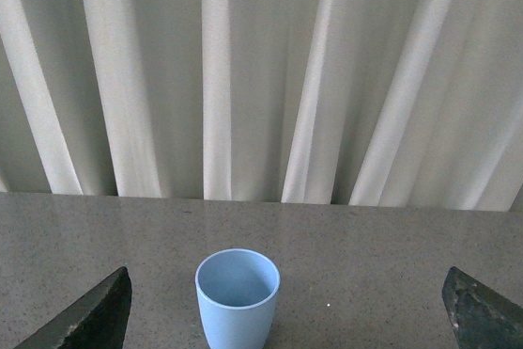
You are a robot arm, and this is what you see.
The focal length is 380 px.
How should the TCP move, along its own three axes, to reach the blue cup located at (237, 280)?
2.0cm to the left, 19.8cm down, 22.1cm forward

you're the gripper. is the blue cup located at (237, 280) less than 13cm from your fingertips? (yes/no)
no

